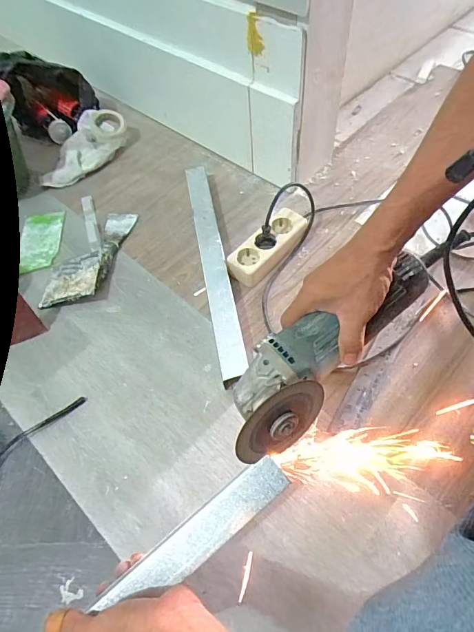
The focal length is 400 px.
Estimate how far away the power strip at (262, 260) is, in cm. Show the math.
Edges: (233, 278), (303, 216)
Physical size ≈ 15.7 cm
Size in the image = √((303 − 233)² + (278 − 216)²) = 94 px
Distance from the camera = focal length × physical size ÷ size in the image = 400 × 15.7 ÷ 94 = 66.8 cm
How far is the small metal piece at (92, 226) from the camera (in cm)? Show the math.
Edges: (85, 196), (96, 250)
Physical size ≈ 10.4 cm
Size in the image = √((96 − 85)² + (250 − 196)²) = 55 px
Distance from the camera = focal length × physical size ÷ size in the image = 400 × 10.4 ÷ 55 = 75.6 cm
